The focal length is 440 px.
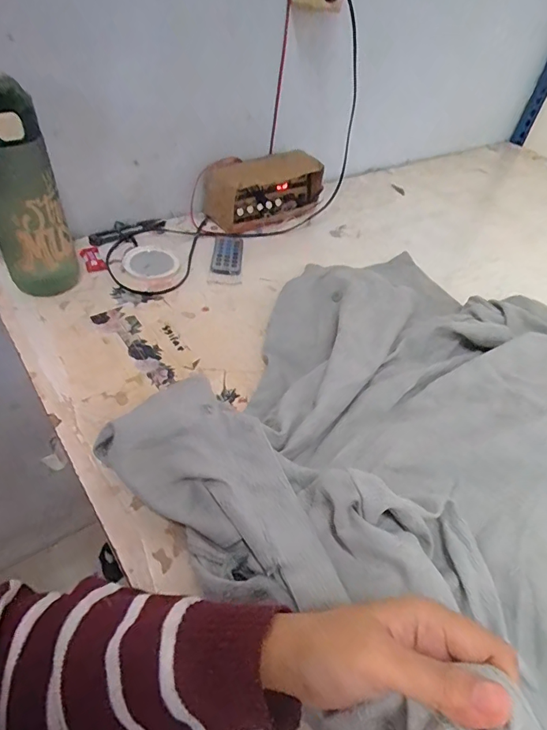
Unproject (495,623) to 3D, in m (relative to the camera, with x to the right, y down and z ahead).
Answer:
(0.150, 0.174, 0.294)

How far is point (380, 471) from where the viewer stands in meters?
0.352

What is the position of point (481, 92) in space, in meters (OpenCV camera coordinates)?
(0.450, -0.589, 0.942)

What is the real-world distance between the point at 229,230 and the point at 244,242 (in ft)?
0.112

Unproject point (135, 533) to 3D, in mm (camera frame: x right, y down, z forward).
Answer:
(-110, 135, 348)

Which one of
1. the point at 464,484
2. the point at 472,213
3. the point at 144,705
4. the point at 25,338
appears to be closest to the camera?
the point at 144,705

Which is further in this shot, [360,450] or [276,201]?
[276,201]

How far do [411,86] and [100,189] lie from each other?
63.5 cm

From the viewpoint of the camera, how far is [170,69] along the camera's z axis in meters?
0.521

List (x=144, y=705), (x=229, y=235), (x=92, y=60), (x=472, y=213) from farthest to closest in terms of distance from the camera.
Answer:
(x=472, y=213), (x=229, y=235), (x=92, y=60), (x=144, y=705)

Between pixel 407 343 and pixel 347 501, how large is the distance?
0.228 m

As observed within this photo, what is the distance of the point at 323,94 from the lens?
2.210 feet

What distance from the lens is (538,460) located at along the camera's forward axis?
0.343 m

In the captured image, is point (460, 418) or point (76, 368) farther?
point (76, 368)

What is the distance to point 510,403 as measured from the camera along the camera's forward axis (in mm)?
380

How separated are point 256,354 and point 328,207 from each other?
349 millimetres

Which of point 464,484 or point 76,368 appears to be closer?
point 464,484

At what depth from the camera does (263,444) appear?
1.146ft

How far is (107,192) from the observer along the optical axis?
2.107ft

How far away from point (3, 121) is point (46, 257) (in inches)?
6.10

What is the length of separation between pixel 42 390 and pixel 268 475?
0.837 feet

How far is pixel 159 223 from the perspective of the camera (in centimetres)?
64.9

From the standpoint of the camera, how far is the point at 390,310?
0.502m
